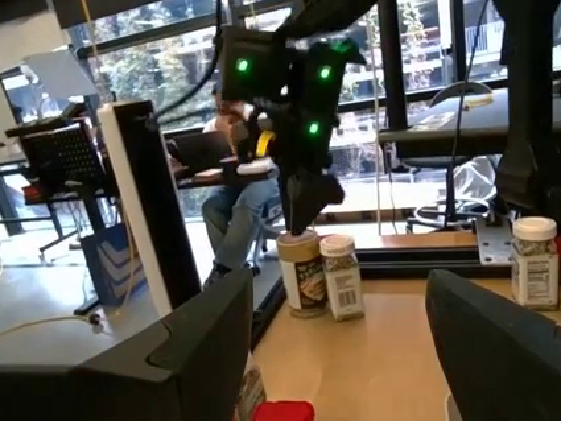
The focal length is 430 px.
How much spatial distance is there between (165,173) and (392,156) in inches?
26.23

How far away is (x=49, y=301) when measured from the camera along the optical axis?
2.978 metres

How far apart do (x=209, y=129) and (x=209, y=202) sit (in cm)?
56.6

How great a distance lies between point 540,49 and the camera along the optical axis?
0.493 meters

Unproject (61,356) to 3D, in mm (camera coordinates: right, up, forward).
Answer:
(-1170, -783, 2281)

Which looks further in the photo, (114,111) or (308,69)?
(114,111)

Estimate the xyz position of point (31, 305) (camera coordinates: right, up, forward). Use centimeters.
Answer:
(-172.6, -65.8, 296.3)

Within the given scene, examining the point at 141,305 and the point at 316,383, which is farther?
the point at 141,305

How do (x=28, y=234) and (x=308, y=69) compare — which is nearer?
(x=308, y=69)

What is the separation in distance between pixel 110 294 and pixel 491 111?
8.025 ft

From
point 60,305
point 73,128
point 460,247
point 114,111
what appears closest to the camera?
point 460,247

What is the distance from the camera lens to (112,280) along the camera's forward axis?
2.689 meters

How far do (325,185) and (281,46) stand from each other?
0.146 m

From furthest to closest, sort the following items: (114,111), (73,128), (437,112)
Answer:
(73,128) > (114,111) > (437,112)

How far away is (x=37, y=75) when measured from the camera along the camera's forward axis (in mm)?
3420

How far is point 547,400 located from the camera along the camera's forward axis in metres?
0.061

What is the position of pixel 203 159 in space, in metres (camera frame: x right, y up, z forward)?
(-0.410, 0.276, 2.306)

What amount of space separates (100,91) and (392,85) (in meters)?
3.080

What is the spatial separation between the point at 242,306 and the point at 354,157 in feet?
10.512

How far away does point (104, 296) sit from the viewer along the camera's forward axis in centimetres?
271.4

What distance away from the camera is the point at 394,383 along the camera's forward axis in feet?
1.436

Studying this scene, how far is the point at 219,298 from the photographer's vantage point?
0.086 meters

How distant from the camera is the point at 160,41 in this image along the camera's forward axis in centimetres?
354.8
